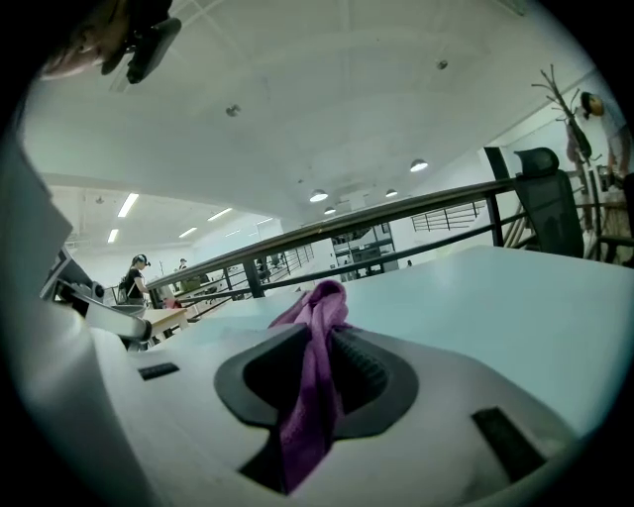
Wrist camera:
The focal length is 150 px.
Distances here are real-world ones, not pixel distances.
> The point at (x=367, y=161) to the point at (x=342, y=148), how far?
114 cm
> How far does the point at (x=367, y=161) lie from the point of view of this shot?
422 cm
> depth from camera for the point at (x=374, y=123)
274 cm
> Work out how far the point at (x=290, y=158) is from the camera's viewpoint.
350 cm
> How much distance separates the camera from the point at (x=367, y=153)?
385 cm
